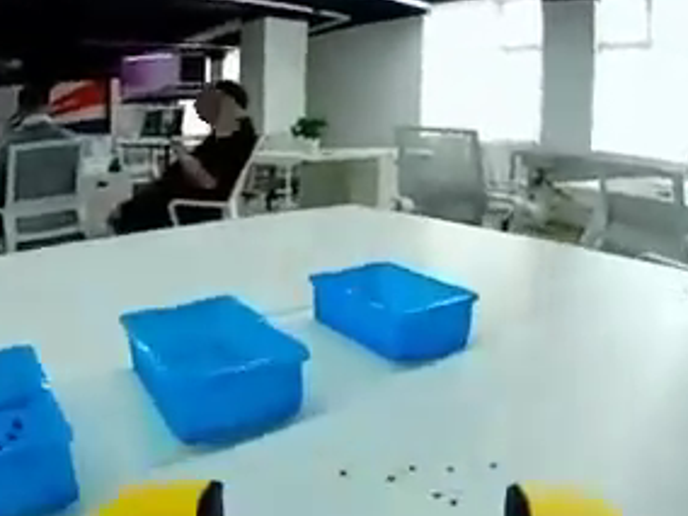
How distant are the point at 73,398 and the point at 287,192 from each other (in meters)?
4.462

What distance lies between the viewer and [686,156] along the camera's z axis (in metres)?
3.627

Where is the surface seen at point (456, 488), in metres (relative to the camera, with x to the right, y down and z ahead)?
(0.074, 0.152, 0.307)

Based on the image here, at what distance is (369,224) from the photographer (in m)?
1.159

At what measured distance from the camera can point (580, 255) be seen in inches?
36.28

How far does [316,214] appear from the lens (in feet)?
4.209

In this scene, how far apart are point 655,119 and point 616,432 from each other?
4.413 meters

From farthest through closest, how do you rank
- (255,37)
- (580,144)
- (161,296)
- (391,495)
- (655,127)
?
(255,37), (580,144), (655,127), (161,296), (391,495)

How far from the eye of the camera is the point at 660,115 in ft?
12.155

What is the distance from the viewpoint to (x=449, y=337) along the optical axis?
0.514 metres

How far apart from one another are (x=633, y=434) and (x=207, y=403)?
1.102ft

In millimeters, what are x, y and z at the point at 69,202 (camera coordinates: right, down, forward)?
(-1467, -294, 2426)

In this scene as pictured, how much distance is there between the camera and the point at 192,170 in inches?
90.45

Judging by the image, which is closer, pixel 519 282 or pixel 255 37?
pixel 519 282

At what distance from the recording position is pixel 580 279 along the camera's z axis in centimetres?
76.8

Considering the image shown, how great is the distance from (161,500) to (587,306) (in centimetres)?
66.4

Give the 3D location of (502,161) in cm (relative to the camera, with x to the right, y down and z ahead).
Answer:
(156.4, -95.2, 479.3)

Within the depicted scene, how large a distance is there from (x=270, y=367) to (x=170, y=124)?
3.213 meters

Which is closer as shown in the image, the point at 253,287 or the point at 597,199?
the point at 253,287

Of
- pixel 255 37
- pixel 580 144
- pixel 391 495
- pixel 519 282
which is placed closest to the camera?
pixel 391 495

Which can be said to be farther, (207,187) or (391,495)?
(207,187)

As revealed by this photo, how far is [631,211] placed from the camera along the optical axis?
1947 millimetres

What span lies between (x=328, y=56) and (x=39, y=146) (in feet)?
13.068
